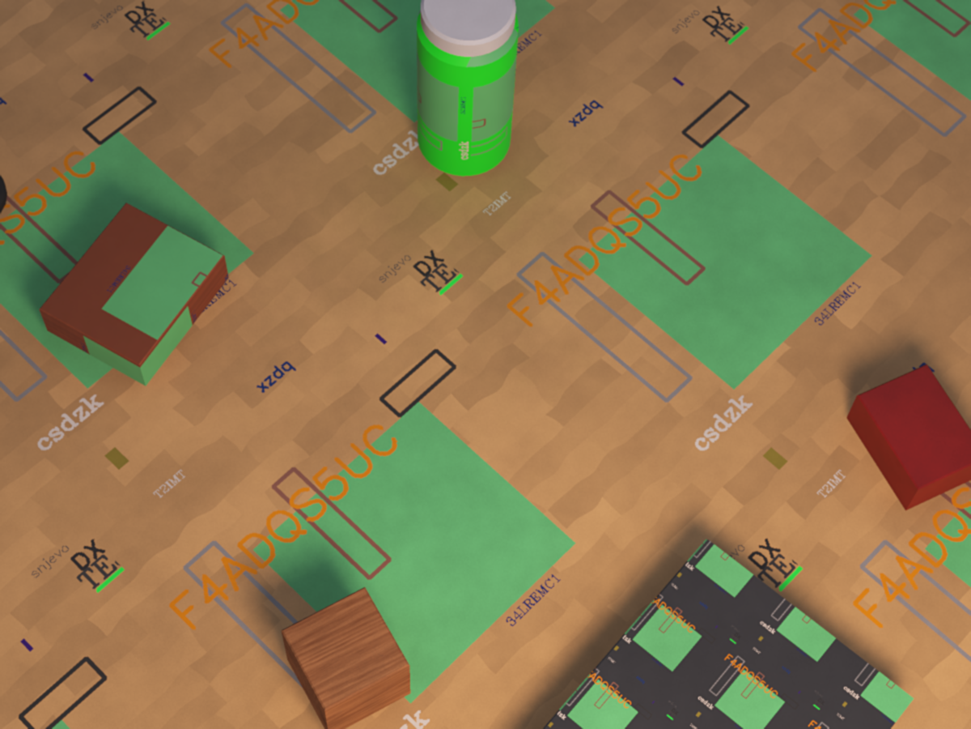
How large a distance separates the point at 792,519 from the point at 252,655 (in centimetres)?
33.6

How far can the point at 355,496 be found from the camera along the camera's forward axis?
43.73 inches

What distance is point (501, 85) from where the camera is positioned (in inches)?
44.87

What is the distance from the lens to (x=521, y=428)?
113.5 cm

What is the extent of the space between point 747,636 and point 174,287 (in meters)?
0.413

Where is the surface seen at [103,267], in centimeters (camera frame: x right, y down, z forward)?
(-24.1, -6.1, 114.7)

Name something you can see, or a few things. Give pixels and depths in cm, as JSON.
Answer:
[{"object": "box", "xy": [135, 293], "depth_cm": 113.9}, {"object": "jar", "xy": [465, 83], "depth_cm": 112.3}]

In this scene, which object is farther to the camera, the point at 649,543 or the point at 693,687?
the point at 649,543

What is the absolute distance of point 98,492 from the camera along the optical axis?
1.107 m

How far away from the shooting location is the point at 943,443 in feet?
3.615

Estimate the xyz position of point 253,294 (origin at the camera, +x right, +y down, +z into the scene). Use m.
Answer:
(-0.150, -0.045, 1.174)

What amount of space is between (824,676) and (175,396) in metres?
0.430

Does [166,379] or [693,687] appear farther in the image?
[166,379]

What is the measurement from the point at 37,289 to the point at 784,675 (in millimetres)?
529

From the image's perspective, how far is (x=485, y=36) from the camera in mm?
1094

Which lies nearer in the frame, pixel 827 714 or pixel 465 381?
pixel 827 714

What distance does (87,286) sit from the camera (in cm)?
114.0

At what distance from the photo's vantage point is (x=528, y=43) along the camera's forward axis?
127.4cm
